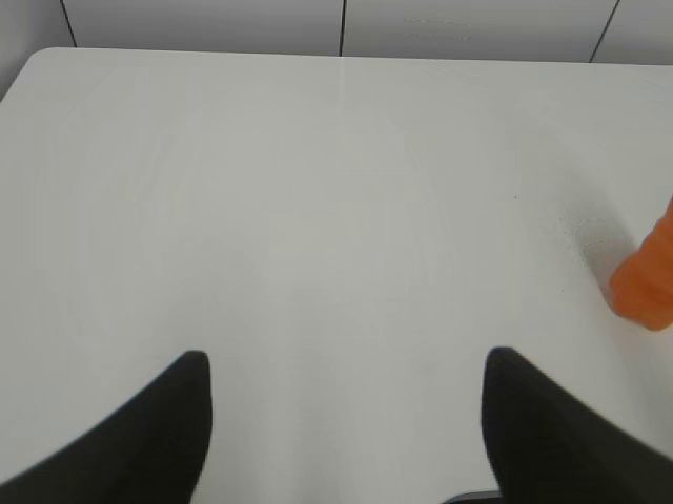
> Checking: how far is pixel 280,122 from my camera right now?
About 23.4 inches
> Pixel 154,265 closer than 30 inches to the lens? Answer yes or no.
Yes
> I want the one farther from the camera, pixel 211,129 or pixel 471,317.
Pixel 211,129
